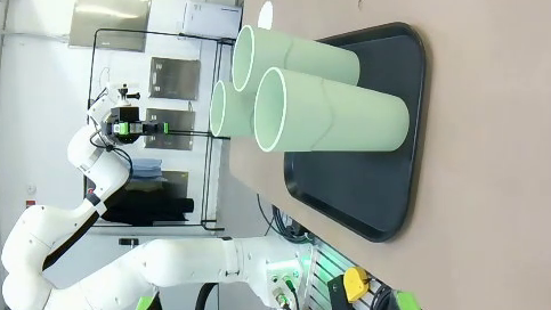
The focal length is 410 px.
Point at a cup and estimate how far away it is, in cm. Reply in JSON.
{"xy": [261, 49], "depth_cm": 47.2}
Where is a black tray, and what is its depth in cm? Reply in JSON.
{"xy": [358, 188], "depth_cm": 53.9}
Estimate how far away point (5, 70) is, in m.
3.55
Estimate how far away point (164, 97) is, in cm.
414.7
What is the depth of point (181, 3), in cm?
400.7
